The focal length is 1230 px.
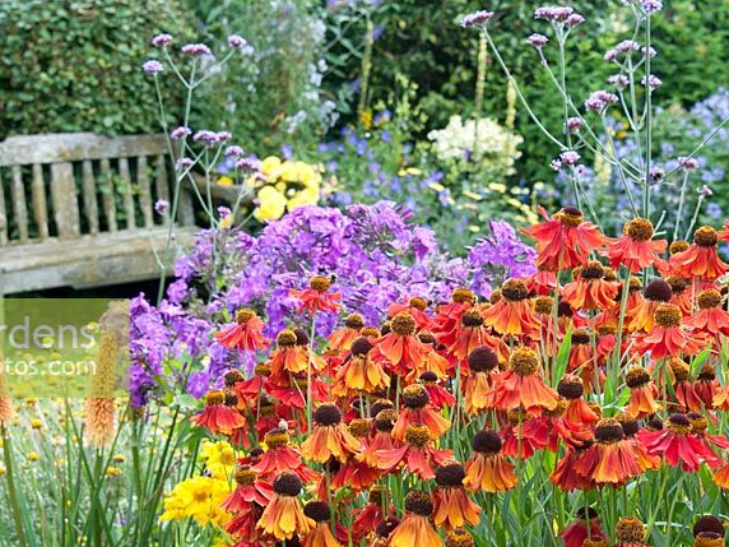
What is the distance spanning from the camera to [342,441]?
1470mm

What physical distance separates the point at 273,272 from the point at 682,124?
408cm

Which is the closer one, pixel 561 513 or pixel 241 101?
pixel 561 513

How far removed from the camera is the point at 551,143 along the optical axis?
268 inches

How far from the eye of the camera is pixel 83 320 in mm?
2588

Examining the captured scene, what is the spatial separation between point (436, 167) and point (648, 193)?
154 inches

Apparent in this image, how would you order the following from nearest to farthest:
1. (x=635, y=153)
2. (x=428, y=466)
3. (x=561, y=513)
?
(x=428, y=466)
(x=561, y=513)
(x=635, y=153)

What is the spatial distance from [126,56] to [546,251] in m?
4.83

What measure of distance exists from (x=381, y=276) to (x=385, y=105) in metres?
4.65

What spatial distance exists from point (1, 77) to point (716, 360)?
4.71 m

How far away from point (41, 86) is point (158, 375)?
3460mm

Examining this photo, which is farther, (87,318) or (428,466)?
(87,318)

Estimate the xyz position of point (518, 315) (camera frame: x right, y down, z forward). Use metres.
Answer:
(0.20, 0.05, 1.57)

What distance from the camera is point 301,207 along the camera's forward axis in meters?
2.73

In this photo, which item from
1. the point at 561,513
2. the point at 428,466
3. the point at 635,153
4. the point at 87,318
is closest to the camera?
the point at 428,466

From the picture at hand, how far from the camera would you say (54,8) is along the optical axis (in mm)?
5916

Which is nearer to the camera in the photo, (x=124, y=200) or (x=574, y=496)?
(x=574, y=496)

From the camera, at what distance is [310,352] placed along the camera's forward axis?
1.66 metres

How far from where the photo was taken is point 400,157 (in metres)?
6.35

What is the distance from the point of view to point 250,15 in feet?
20.1

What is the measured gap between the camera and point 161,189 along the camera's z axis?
20.2 ft

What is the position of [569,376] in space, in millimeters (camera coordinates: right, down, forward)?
(250, 126, 1508)

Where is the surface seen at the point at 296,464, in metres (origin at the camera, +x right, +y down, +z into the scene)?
(-0.08, 0.23, 1.46)
